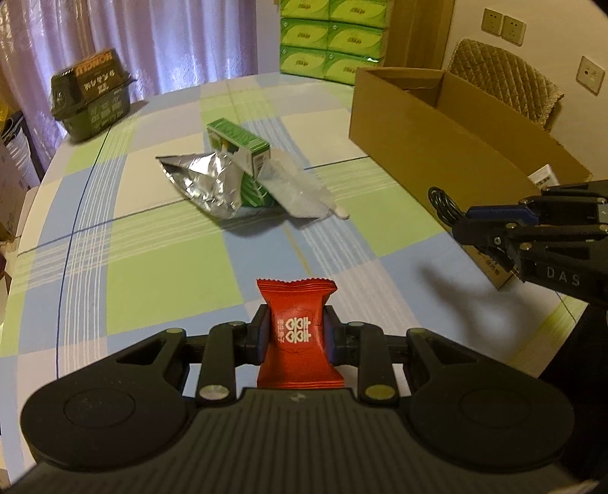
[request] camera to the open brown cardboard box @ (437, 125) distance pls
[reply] 267 mm.
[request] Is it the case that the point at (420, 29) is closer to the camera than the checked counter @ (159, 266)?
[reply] nope
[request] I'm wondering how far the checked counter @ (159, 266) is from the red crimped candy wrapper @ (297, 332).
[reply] About 209 mm.
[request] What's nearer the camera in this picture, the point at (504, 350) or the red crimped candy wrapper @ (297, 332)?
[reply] It's the red crimped candy wrapper @ (297, 332).
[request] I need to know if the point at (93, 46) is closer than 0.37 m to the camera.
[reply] nope
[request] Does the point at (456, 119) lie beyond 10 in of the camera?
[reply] yep
